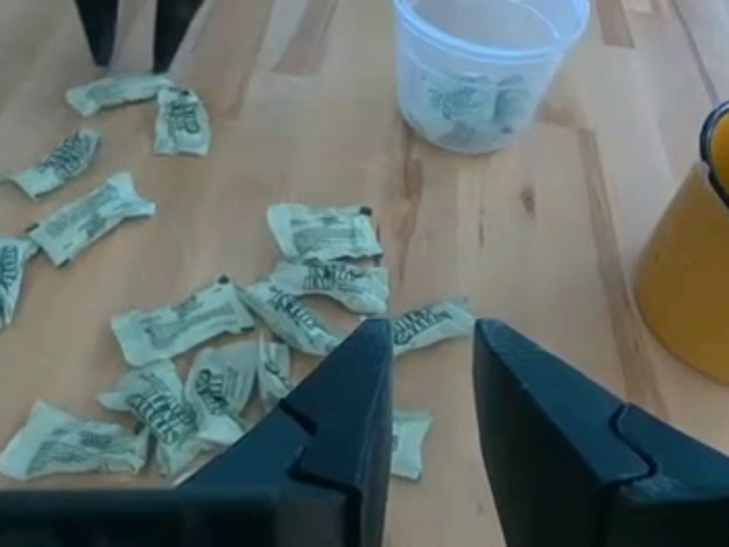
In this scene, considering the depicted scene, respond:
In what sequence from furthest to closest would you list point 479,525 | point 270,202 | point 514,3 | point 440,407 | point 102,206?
point 514,3 → point 270,202 → point 102,206 → point 440,407 → point 479,525

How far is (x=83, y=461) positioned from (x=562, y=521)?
240mm

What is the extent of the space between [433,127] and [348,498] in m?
0.338

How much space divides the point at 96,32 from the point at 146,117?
0.192ft

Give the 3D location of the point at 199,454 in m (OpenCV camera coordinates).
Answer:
(-0.064, 0.071, 0.271)

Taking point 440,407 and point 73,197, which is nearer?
point 440,407

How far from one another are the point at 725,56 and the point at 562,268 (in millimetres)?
260

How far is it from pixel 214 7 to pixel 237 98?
99 millimetres

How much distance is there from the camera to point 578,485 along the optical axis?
2.48 inches

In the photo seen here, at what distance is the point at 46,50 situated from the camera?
0.421 meters

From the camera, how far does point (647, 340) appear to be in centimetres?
32.8

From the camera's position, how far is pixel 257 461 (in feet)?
0.212

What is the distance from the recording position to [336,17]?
46.8cm

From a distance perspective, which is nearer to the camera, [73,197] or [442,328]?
[442,328]

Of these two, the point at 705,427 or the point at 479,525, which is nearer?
the point at 479,525

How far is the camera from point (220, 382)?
290 mm

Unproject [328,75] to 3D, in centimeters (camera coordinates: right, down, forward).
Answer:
(-2.3, -12.7, 42.9)

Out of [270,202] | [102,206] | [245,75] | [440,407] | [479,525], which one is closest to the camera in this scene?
[479,525]

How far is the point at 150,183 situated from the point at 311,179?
0.086m

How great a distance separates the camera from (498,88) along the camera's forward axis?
1.120ft

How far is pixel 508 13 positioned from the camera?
395 mm

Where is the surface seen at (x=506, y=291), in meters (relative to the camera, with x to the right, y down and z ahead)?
(0.072, 0.009, 0.340)

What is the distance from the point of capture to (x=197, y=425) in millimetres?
273
